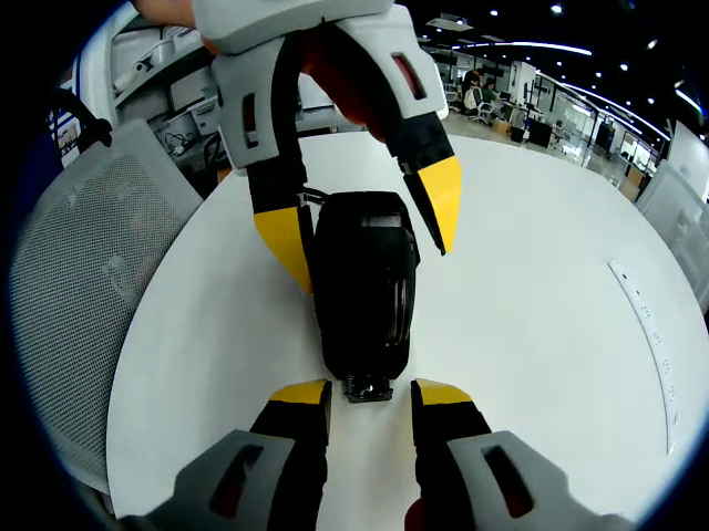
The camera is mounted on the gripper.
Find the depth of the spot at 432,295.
16.5 centimetres
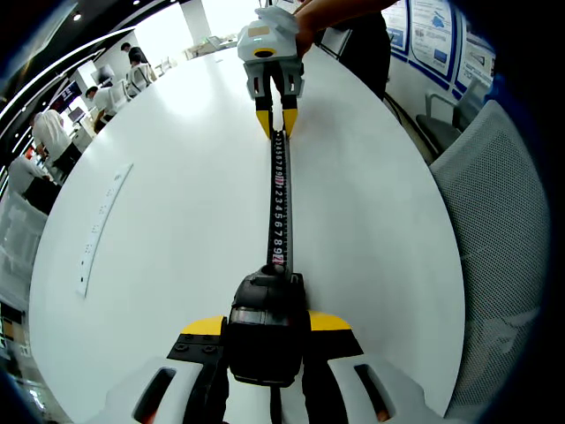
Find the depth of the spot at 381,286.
15.2 centimetres
